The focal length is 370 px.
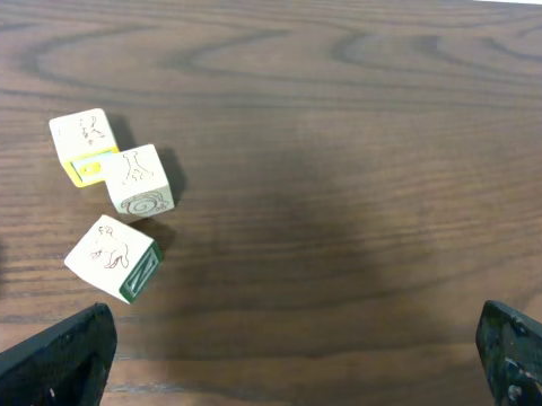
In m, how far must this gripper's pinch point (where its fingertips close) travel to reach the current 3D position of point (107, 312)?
0.047

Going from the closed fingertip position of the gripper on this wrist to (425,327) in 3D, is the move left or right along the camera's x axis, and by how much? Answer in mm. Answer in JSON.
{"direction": "right", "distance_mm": 85}

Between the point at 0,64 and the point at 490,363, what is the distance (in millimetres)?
327

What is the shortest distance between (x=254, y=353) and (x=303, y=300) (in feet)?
0.128

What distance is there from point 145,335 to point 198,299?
31mm

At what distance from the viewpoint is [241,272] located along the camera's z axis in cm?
21.2

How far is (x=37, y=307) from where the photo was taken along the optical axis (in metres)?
0.190

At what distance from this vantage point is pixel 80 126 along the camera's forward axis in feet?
0.681

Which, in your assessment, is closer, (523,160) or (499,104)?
(523,160)

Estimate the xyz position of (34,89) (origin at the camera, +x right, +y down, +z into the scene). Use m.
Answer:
(-0.160, -0.077, 0.254)

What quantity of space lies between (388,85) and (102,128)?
0.733 ft

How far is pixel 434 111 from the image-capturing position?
0.296 m

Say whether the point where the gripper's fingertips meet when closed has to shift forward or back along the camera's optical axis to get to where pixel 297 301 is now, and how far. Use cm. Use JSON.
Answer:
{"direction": "forward", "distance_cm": 11.3}

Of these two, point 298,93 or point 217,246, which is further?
point 298,93

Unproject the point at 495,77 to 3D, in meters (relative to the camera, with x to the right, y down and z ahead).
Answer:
(0.209, -0.117, 0.328)

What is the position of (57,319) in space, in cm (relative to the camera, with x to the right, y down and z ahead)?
(-10.7, 5.9, 18.8)

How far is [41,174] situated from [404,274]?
229 mm

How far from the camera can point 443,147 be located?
27.7cm

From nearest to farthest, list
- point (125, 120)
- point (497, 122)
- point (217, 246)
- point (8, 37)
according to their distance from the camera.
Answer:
point (217, 246), point (125, 120), point (8, 37), point (497, 122)

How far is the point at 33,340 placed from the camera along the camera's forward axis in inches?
2.98

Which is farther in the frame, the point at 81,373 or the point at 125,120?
the point at 125,120

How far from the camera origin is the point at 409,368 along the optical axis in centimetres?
19.6

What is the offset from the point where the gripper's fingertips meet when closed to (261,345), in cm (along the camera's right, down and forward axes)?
(-0.9, 4.1, 9.9)

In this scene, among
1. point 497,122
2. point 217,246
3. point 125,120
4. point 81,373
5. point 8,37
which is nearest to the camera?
point 81,373

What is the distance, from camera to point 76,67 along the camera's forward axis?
26.9cm

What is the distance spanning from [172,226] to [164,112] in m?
0.088

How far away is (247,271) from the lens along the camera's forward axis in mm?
213
